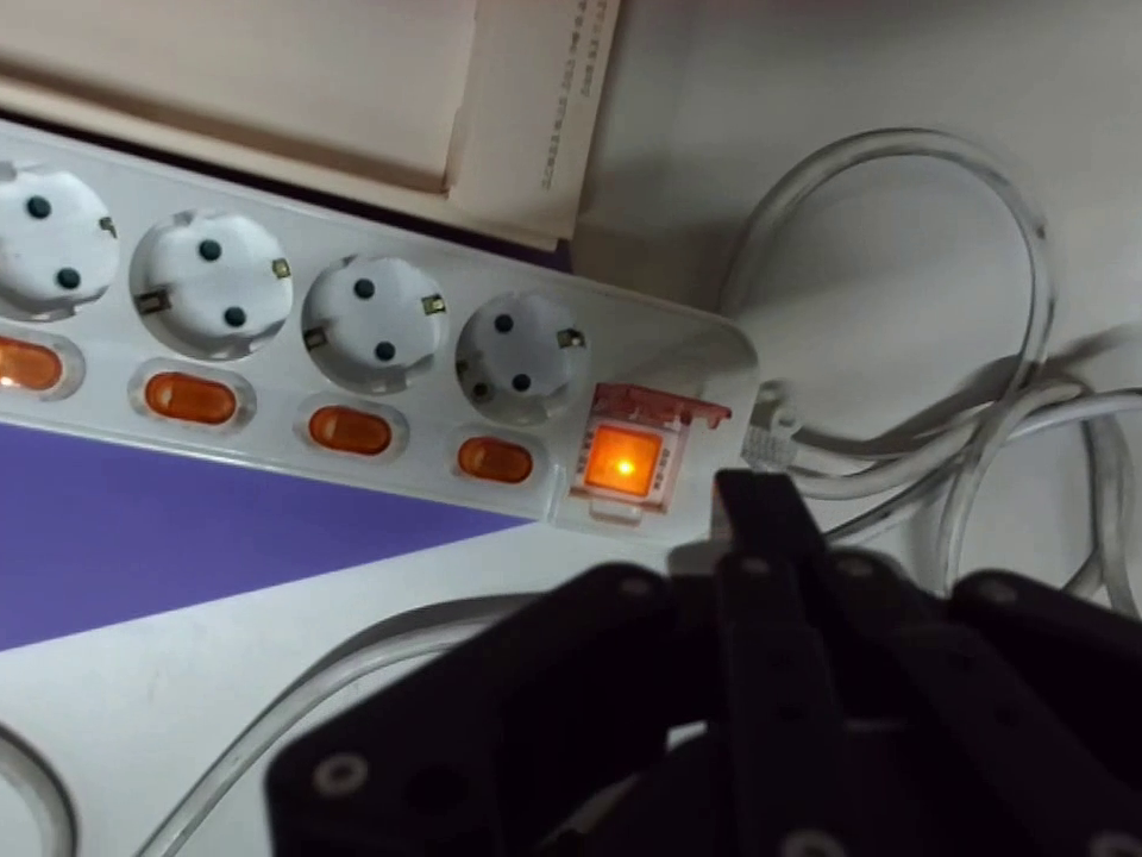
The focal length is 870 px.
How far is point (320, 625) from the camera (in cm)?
29.3
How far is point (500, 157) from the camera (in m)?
0.249
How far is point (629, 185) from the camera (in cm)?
29.2
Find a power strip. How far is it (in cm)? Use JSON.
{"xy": [96, 295], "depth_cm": 22.8}
